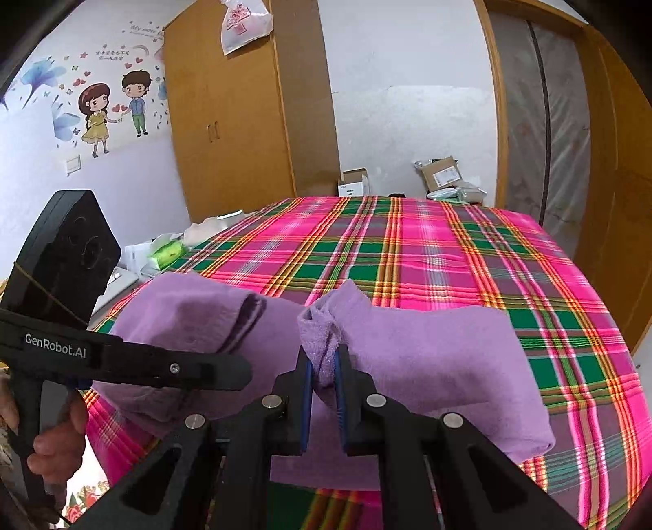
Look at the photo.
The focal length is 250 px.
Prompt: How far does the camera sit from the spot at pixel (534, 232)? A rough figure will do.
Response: 16in

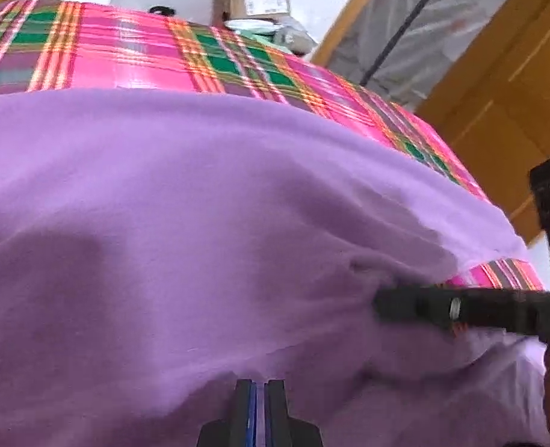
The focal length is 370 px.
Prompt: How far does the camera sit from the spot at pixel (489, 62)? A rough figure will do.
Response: 61in

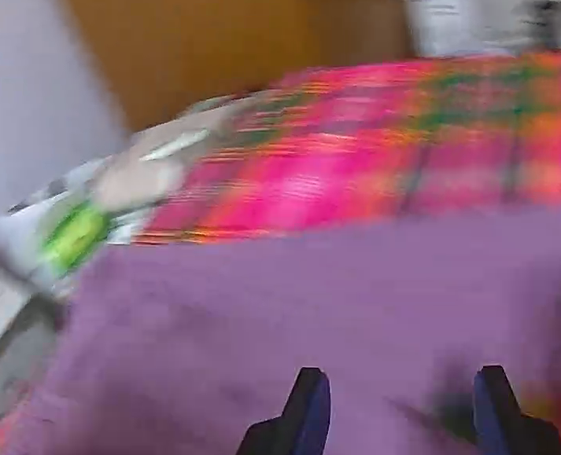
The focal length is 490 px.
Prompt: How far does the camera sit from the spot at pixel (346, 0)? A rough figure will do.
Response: 39in

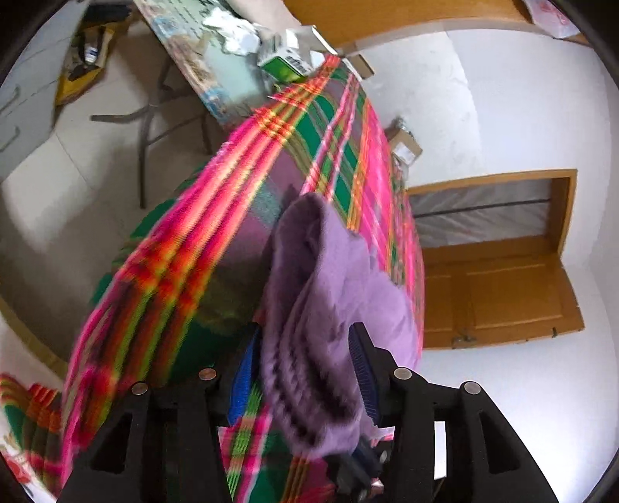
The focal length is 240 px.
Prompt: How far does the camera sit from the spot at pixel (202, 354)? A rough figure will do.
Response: 4in

